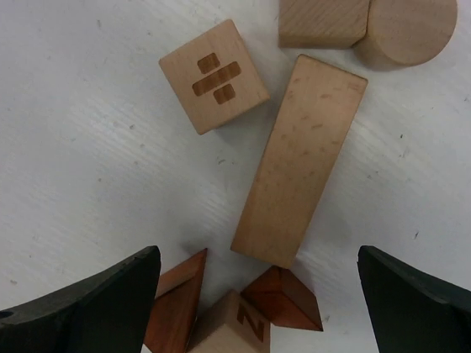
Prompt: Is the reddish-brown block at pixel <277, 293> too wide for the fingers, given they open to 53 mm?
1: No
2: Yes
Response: 1

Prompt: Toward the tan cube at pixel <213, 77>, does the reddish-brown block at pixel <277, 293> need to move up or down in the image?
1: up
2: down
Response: 1

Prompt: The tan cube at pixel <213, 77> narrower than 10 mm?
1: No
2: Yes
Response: 1

